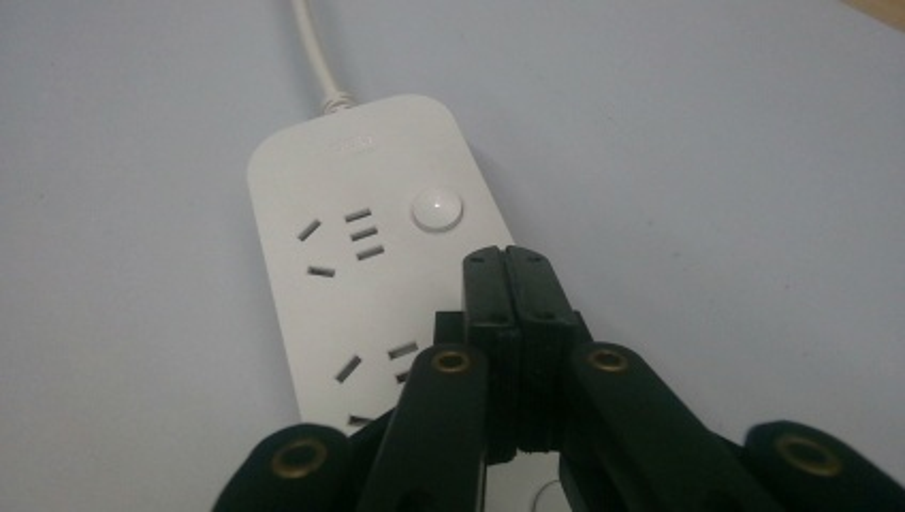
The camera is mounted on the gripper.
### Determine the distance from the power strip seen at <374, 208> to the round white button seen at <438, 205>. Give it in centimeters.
1.9 centimeters

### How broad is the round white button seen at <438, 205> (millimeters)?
14 millimeters

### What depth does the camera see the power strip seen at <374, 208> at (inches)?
5.3 inches

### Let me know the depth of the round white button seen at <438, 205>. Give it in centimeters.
13.3 centimeters

